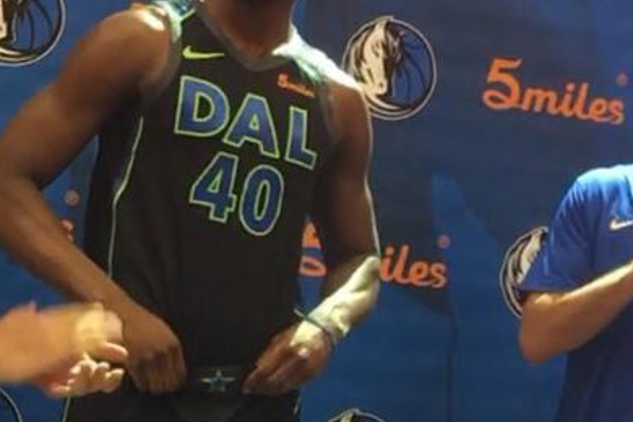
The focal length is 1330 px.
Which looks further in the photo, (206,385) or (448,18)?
(448,18)

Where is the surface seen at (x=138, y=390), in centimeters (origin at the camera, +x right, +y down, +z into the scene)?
(-32, 32, 236)

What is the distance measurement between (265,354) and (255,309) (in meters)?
0.09

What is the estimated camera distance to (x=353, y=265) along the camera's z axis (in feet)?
8.75

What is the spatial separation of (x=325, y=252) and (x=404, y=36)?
884 millimetres

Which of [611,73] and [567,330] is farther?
[611,73]

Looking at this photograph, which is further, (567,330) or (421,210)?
(421,210)

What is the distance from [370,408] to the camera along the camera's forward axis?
340 centimetres

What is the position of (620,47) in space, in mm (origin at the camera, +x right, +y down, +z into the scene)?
(821, -443, 3672)

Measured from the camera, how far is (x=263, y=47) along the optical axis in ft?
8.26

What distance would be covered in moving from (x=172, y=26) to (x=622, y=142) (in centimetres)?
164

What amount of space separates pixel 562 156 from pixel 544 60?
0.26m

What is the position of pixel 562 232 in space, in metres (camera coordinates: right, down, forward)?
(0.51, 0.04, 2.83)

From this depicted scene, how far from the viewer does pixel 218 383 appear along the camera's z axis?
2388 millimetres

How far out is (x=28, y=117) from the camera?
7.98ft

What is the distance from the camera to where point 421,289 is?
3459mm

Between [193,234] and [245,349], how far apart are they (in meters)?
0.23

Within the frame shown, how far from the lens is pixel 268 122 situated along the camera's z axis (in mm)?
2473

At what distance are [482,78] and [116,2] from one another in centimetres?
100

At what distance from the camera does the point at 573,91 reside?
11.8 ft

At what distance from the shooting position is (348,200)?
8.78 ft
